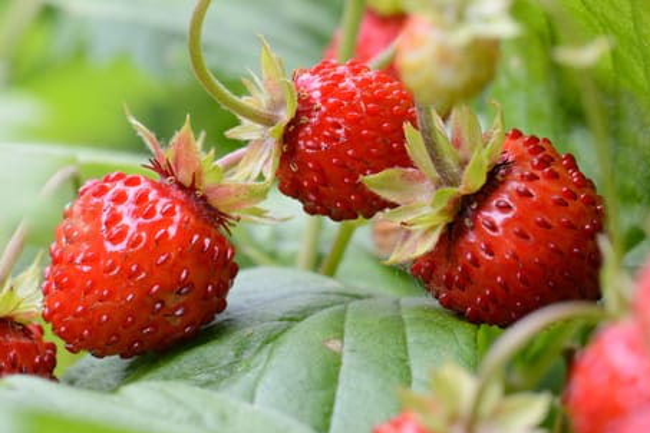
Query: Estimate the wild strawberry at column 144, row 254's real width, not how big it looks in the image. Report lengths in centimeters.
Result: roughly 1.2 cm
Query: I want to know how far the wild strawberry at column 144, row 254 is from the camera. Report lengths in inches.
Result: roughly 5.8 in
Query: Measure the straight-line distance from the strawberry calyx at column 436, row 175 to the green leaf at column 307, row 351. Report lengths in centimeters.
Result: roughly 1.4 cm
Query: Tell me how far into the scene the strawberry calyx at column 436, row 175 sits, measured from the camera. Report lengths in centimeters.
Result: roughly 14.3 cm
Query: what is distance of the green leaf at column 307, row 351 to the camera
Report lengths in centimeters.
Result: roughly 14.3 cm
